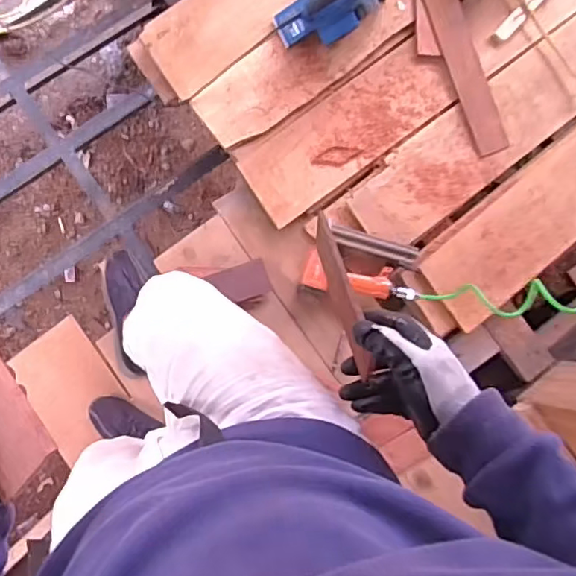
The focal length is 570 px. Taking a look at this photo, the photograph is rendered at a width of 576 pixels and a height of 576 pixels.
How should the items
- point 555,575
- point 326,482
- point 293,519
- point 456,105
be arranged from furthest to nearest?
point 456,105 > point 326,482 > point 293,519 > point 555,575

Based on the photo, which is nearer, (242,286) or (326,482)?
(326,482)

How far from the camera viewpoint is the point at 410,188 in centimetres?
139.0

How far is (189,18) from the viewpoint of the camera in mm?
1242

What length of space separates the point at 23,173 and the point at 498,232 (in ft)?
3.934

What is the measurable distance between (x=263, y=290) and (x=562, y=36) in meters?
0.955

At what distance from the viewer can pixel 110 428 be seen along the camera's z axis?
1163 millimetres

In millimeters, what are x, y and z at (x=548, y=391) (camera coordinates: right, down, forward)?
(490, 201, 1281)

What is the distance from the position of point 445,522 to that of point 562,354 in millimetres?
1251

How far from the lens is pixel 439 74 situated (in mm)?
1427

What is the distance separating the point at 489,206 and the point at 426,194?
15.5 centimetres

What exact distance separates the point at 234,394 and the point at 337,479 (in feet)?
0.770

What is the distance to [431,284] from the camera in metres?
1.400

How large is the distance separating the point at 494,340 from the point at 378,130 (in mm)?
553

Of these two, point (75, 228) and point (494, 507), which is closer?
point (494, 507)

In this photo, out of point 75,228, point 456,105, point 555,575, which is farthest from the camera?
point 75,228

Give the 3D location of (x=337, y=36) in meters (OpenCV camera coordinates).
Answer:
(0.098, -0.566, 1.315)

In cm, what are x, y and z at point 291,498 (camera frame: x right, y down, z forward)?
(-0.1, 11.4, 32.0)

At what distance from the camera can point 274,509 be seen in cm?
31.1

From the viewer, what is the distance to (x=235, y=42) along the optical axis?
4.185 feet

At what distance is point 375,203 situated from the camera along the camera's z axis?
53.32 inches

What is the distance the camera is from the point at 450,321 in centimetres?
141.2
